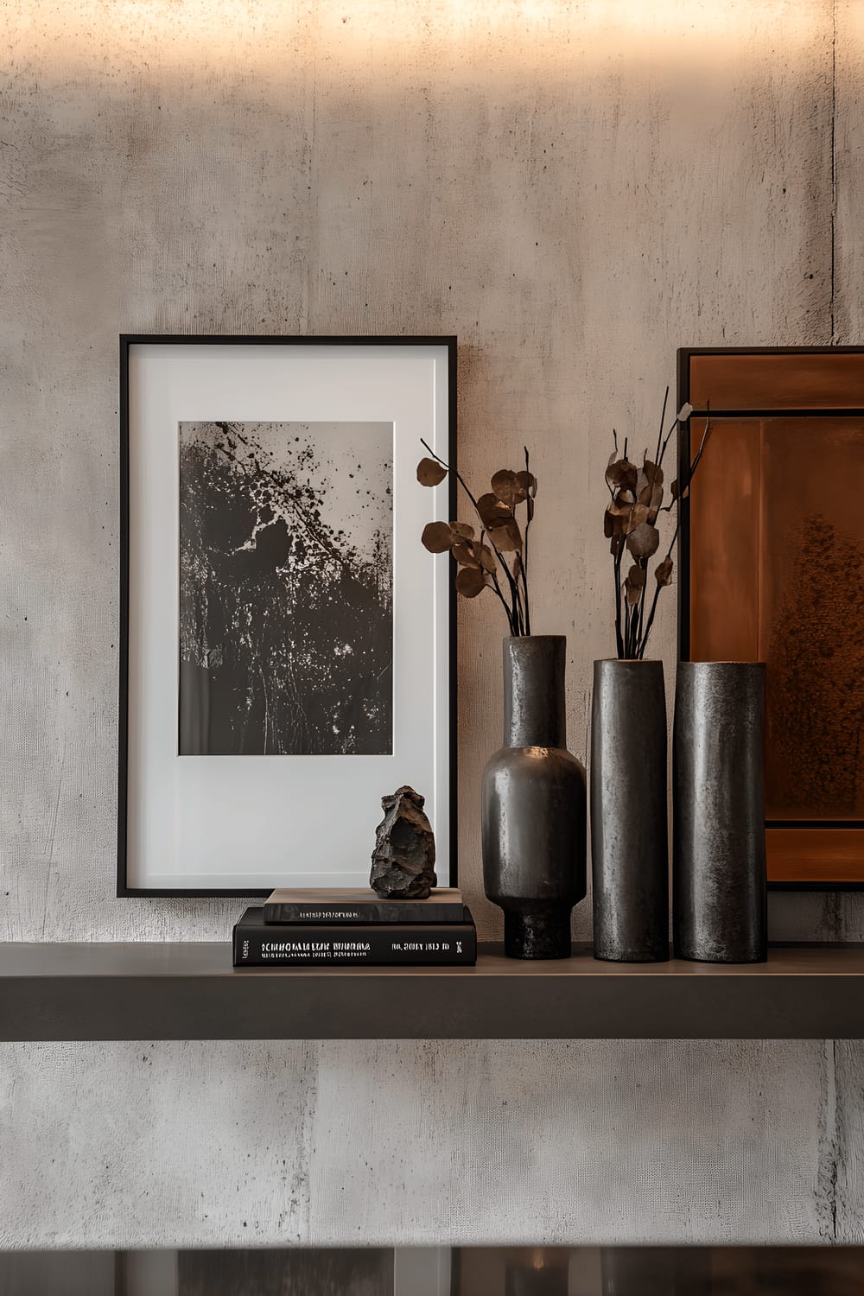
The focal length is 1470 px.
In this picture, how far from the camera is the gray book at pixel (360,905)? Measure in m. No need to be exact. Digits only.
1.6
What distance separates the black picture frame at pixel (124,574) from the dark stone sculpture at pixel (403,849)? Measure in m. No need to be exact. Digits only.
0.5
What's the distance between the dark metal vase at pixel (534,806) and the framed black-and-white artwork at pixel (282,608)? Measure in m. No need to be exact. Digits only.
0.4
